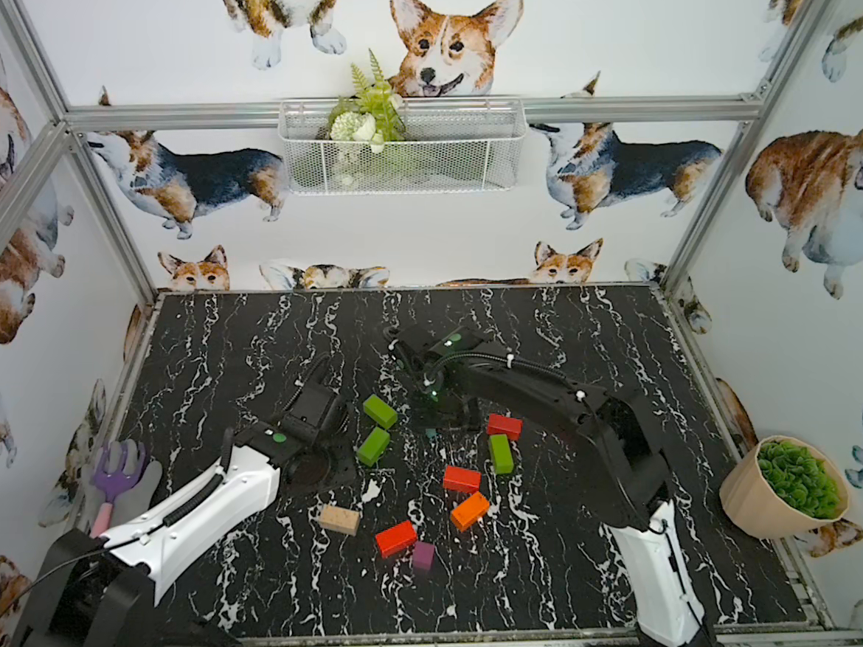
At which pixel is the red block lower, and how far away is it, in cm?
(392, 541), 86.2 cm
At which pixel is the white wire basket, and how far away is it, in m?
(467, 147), 0.867 m
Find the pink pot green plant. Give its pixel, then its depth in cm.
(757, 488), 81.4 cm
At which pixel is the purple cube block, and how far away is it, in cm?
(425, 552), 86.7 cm
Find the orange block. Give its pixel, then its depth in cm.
(471, 511), 88.7 cm
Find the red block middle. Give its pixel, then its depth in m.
(459, 479), 0.926 m
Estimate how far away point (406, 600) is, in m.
0.82
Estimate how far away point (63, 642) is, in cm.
43.4
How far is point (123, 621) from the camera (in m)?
0.41
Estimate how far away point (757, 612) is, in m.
0.81
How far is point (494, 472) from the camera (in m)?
0.96
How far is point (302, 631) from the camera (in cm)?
79.8
